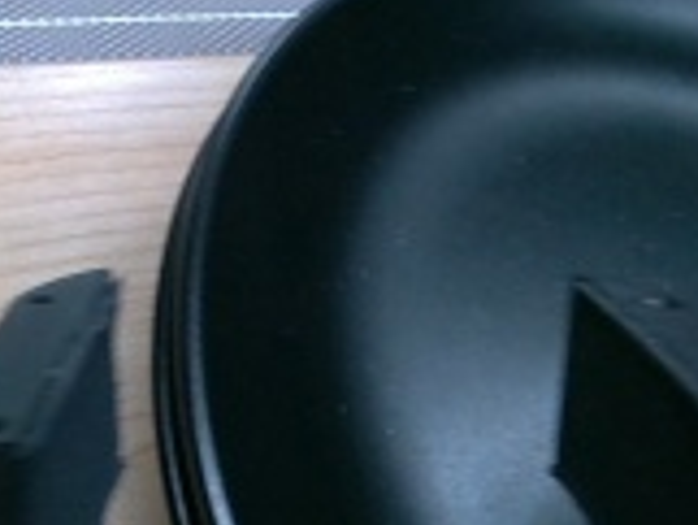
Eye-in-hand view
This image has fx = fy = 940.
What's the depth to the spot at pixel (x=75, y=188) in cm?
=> 18.5 cm.
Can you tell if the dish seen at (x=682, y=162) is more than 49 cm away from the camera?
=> No.
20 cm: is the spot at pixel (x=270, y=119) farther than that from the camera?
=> No.
